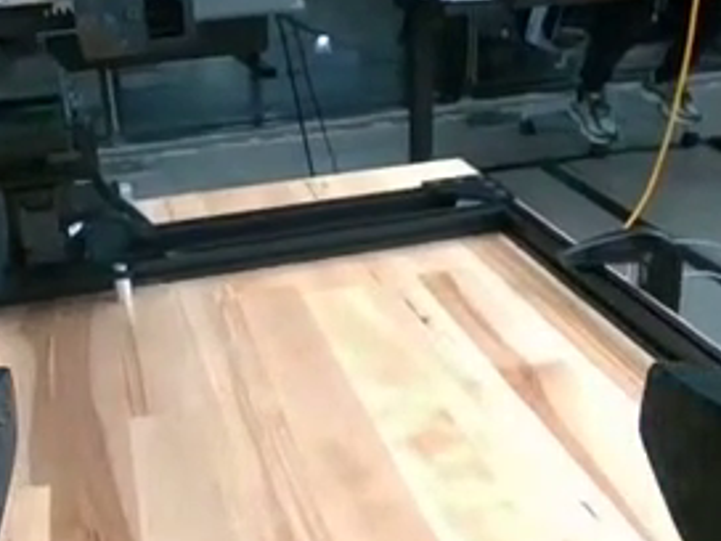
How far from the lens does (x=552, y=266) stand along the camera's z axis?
651mm

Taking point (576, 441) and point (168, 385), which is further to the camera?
point (168, 385)

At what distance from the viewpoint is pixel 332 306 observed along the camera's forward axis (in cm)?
61.2

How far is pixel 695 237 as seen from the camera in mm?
2763

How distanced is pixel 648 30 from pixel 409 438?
2500 mm

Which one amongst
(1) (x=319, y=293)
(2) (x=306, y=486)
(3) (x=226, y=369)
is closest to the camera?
(2) (x=306, y=486)

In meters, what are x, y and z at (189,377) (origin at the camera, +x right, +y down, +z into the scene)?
(-0.107, 0.067, 0.528)

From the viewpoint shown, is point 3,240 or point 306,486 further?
point 3,240

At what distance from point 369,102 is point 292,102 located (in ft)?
1.115

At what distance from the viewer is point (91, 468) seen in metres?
0.450

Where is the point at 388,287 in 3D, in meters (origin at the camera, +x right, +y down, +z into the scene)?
(0.018, 0.012, 0.636)

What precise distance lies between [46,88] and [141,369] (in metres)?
0.203

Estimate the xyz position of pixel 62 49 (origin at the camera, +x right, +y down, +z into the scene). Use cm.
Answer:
(-14.5, -10.8, 40.2)

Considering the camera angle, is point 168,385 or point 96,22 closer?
point 96,22

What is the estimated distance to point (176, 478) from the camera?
44.2 centimetres

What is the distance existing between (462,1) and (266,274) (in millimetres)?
1856

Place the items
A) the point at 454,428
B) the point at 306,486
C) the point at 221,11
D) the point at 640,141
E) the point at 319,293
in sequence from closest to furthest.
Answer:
the point at 306,486 < the point at 454,428 < the point at 319,293 < the point at 221,11 < the point at 640,141

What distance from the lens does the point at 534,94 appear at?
372.3cm

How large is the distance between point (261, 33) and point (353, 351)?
1.819 feet

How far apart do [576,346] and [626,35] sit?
94.69 inches

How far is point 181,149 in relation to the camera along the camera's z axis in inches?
139.22

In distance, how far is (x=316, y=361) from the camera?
547mm

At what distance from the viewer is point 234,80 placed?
3.593m
